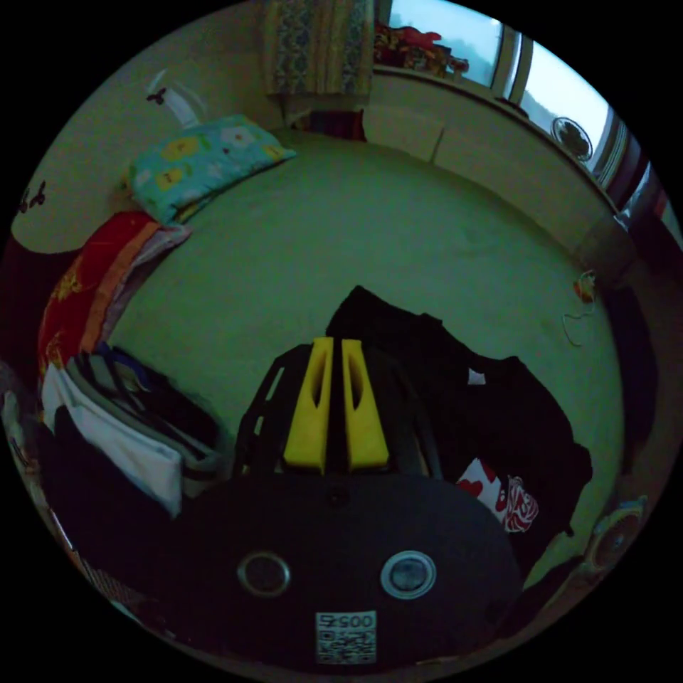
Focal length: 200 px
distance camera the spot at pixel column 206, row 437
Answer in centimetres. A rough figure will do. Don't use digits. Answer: twenty-one centimetres
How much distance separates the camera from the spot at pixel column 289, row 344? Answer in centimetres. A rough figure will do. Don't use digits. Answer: thirty centimetres
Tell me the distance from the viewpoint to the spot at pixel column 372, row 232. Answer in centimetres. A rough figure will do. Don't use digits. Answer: forty-two centimetres
